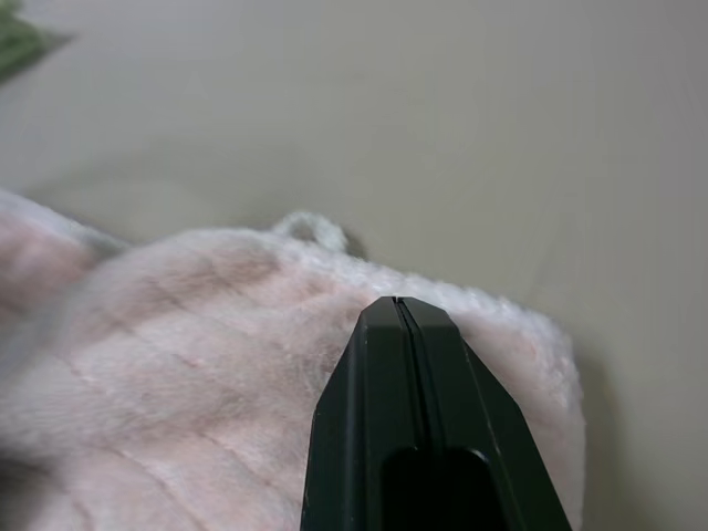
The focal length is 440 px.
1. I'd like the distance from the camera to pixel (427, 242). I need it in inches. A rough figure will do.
5 inches
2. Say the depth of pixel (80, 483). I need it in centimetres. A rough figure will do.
9 centimetres
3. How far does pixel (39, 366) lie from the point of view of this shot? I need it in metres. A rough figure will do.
0.10 metres
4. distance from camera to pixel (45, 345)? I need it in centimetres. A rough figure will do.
10 centimetres
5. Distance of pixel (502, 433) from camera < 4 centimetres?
Nope
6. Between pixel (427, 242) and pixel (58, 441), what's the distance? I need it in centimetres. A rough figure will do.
11 centimetres
